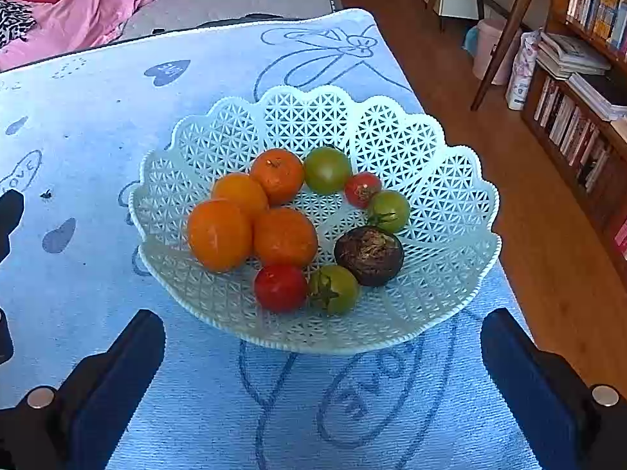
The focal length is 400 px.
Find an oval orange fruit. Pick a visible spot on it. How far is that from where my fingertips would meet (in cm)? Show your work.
Where the fingertips would meet: pixel (322, 312), depth ≈ 12.9 cm
Oval orange fruit: pixel (275, 169), depth ≈ 26.1 cm
Forward = object depth − fingertip depth = 26.1 − 12.9 = 13.2 cm
Right of the fingertips ≈ -3.0 cm
Down from the fingertips ≈ -5.9 cm
Distance = √(forward² + right² + down²) = √(13.2² + (-3.0)² + (-5.9)²) = 14.8 cm
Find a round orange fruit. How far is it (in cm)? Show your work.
Pixel: (218, 224)
Edges: (219, 199), (219, 272)
Size in pixels = 272 − 199 = 73 px
True size ≈ 4.1 cm
Distance from the camera = focal length × true size ÷ size in pixels = 400 × 4.1 ÷ 73 = 22.5 cm
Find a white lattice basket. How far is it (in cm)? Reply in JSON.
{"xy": [450, 244], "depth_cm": 23.1}
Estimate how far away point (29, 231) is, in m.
0.273
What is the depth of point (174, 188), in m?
0.238
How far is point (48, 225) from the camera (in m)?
0.278
